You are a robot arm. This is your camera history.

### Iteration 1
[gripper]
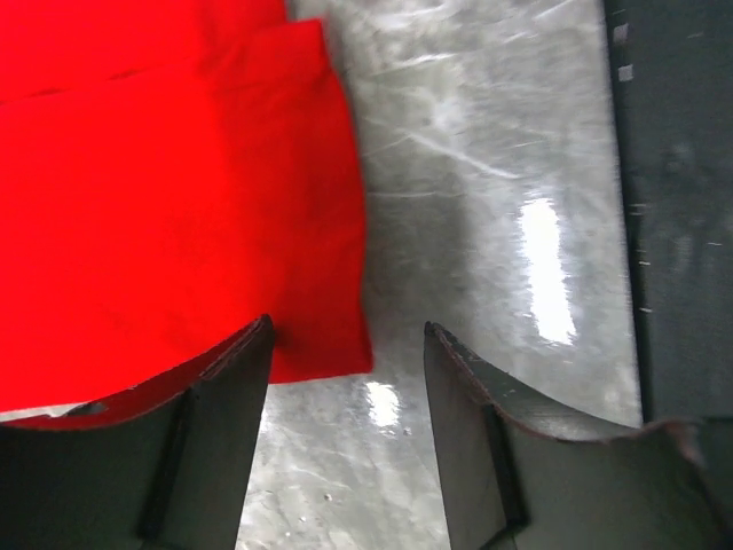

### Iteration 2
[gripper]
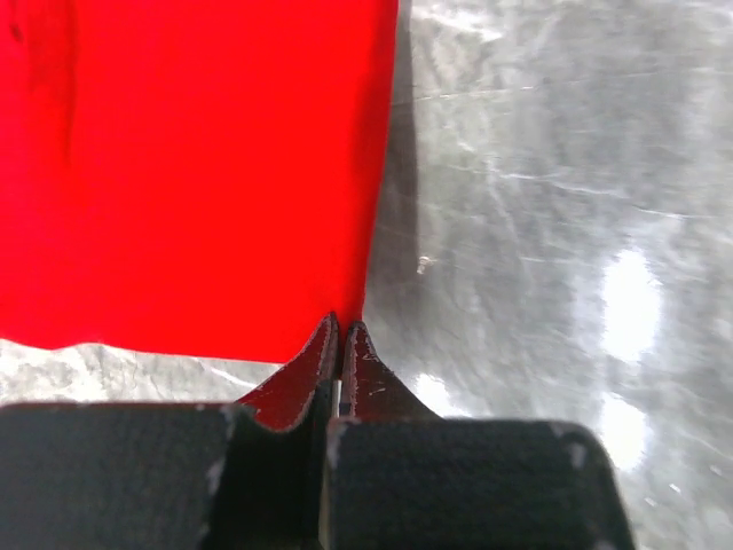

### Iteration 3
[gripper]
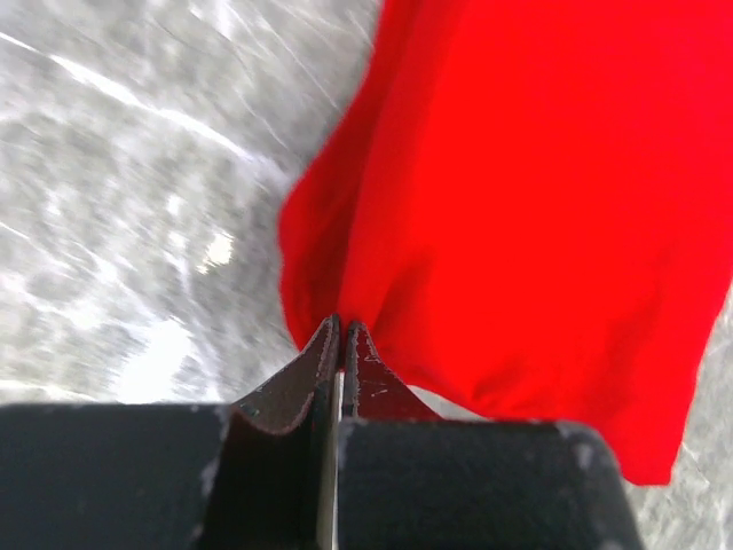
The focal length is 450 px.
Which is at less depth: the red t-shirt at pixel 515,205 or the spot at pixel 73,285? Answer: spot at pixel 73,285
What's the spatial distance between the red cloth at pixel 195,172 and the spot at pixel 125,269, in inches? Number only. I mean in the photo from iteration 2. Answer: 2.3
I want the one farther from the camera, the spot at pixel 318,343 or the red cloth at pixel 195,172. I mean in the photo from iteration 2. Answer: red cloth at pixel 195,172
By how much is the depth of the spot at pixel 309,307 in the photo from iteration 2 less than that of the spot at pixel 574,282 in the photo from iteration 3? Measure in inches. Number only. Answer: 1.3
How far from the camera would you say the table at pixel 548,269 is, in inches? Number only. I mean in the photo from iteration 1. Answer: 5.8
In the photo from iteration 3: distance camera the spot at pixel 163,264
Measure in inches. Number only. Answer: 7.4
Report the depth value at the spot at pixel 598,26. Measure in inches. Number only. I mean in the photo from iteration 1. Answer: 5.2
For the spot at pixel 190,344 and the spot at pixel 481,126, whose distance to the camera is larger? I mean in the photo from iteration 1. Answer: spot at pixel 190,344
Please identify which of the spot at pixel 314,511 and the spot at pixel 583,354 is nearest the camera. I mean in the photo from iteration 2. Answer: spot at pixel 314,511
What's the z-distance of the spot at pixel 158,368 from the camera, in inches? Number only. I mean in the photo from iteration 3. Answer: 7.5
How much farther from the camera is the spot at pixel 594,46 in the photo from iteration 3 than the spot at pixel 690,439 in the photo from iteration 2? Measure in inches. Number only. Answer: 1.4
